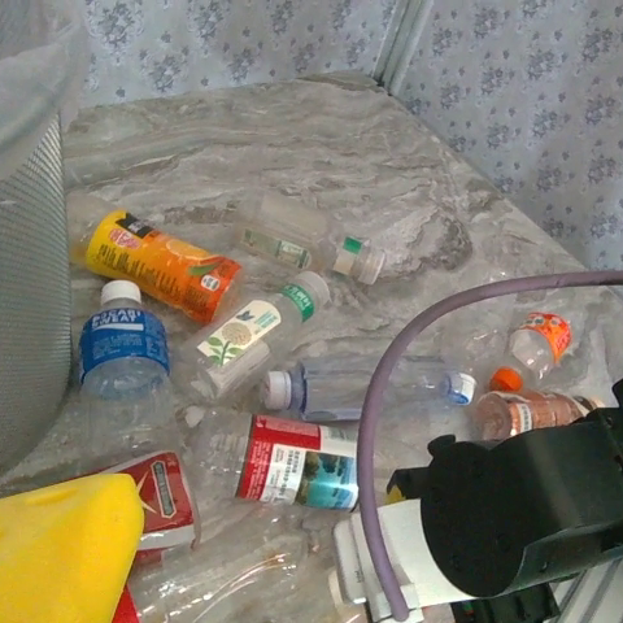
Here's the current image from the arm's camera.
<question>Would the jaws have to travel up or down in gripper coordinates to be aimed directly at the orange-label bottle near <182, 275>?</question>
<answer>down</answer>
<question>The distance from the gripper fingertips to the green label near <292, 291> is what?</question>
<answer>approximately 40.5 cm</answer>
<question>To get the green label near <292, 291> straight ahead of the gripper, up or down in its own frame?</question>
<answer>down</answer>
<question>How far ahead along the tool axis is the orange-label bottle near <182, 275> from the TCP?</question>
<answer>approximately 34.3 cm</answer>
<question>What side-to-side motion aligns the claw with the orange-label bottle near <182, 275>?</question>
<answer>18.4 cm to the left</answer>
